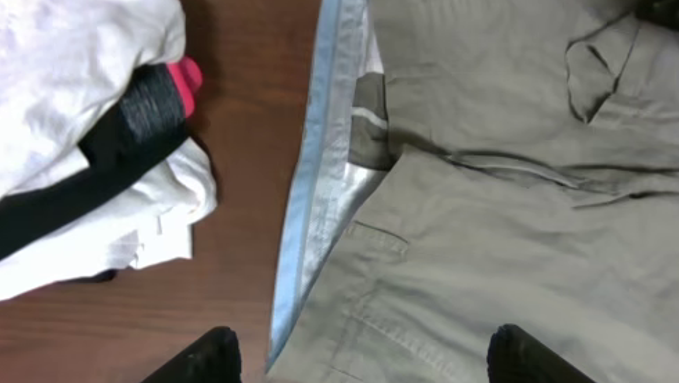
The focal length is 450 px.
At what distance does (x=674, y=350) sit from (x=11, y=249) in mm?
510

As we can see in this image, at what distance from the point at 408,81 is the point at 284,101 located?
11.1cm

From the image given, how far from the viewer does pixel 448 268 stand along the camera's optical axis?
37.4cm

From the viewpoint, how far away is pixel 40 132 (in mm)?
244

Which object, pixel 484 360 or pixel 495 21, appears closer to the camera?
pixel 484 360

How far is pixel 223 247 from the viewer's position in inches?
14.29

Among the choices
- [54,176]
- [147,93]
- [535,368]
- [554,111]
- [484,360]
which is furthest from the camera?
[554,111]

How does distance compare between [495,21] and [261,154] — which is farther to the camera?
[495,21]

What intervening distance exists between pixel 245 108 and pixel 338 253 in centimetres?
14.4

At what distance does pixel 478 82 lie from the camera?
409mm

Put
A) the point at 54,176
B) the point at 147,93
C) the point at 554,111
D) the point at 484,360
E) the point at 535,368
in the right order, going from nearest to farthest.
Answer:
the point at 535,368
the point at 54,176
the point at 147,93
the point at 484,360
the point at 554,111

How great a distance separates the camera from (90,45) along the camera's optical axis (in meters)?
0.262

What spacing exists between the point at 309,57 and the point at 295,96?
39 mm

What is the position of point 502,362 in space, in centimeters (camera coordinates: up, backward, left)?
(-3.4, -8.7, -3.2)

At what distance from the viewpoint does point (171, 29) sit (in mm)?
293

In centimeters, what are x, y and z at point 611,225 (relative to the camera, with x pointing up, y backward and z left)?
(-3.1, -39.3, -24.8)

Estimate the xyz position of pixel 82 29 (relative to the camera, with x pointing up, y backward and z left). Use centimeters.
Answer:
(9.2, -26.5, 14.7)

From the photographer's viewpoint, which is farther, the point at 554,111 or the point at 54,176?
the point at 554,111

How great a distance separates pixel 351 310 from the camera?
0.360 meters

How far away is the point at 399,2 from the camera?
0.416 m

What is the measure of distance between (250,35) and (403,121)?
0.154 metres

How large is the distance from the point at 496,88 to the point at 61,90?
1.110ft

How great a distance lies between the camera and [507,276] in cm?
37.6
